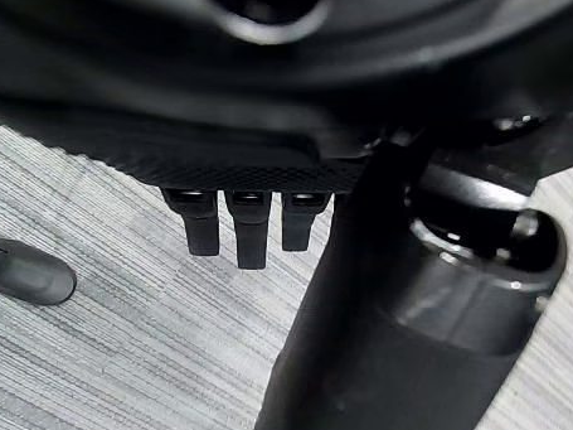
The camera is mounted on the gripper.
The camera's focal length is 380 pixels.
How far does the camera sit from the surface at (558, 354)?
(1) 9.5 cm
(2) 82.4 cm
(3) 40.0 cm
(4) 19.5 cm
(2)
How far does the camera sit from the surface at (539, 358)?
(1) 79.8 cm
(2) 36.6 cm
(1)
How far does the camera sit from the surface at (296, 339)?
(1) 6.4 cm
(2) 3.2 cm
(1)
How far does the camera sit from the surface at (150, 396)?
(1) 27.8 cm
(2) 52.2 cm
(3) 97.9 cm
(2)
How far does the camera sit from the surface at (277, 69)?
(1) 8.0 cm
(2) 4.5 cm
(2)
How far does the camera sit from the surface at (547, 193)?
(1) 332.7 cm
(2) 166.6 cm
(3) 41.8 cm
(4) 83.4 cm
(4)
